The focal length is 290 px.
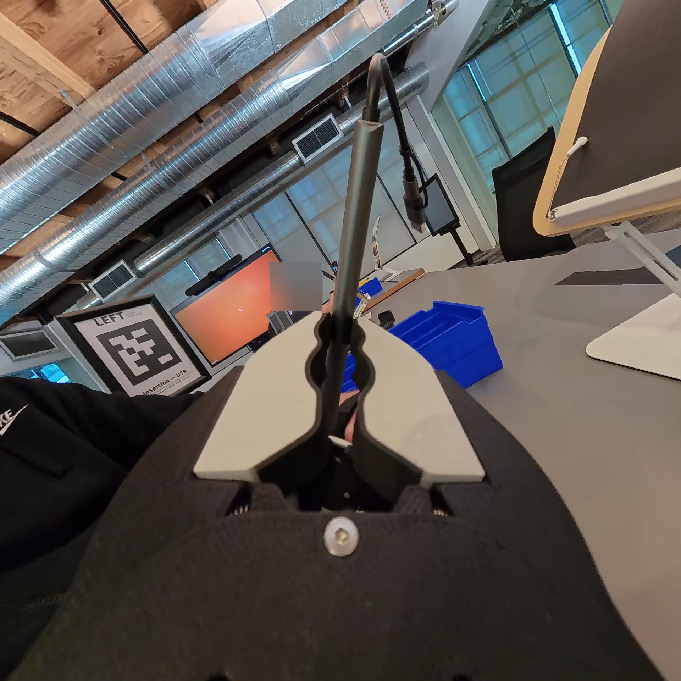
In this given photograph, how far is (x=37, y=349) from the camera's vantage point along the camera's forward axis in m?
4.37

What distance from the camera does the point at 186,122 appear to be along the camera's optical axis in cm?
307.2

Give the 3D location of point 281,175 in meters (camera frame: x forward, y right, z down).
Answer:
(4.264, -0.887, -2.464)

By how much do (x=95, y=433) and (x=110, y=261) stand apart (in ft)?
17.21

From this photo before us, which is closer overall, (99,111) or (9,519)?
(9,519)

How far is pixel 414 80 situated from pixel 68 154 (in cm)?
431.4

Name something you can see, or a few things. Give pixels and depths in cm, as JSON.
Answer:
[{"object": "blue bin", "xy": [453, 342], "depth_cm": 42.3}, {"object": "dark connector", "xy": [414, 200], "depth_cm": 13.0}, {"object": "tilted board", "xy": [626, 129], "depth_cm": 27.5}, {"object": "framed marker sign", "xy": [136, 346], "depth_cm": 77.1}, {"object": "orange screen", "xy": [228, 313], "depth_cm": 392.1}, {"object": "slim dark grey hub", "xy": [359, 221], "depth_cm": 10.6}]

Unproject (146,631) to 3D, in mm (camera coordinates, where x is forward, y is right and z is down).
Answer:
(39, -27, 40)

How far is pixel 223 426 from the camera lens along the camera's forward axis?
7.3 cm

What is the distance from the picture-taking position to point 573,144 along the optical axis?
13.58 inches

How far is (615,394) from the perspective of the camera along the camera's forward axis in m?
0.29

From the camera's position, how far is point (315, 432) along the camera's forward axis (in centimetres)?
7.2

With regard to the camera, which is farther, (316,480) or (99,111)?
(99,111)

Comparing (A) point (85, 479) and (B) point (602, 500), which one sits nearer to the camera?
(B) point (602, 500)

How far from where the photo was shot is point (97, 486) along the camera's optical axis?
33.3 cm

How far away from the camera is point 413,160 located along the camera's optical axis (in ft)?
14.64

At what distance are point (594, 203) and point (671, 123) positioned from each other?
0.07m

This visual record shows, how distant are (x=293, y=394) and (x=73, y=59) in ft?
12.07
